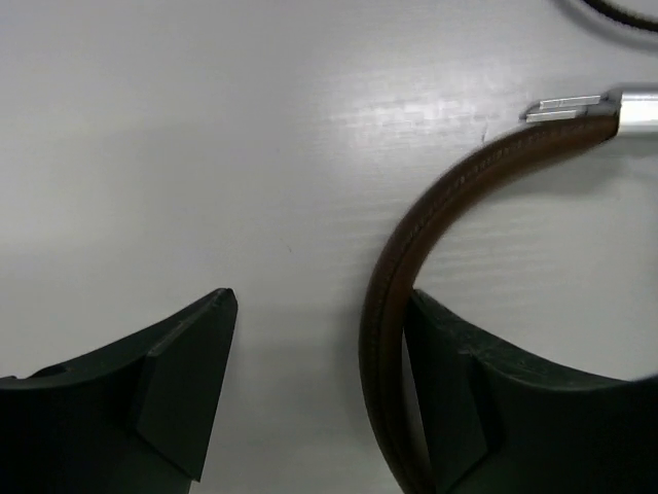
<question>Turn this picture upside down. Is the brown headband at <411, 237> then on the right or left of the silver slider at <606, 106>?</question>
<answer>Right</answer>
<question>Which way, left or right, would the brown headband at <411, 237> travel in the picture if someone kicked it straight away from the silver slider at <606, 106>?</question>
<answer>Left</answer>
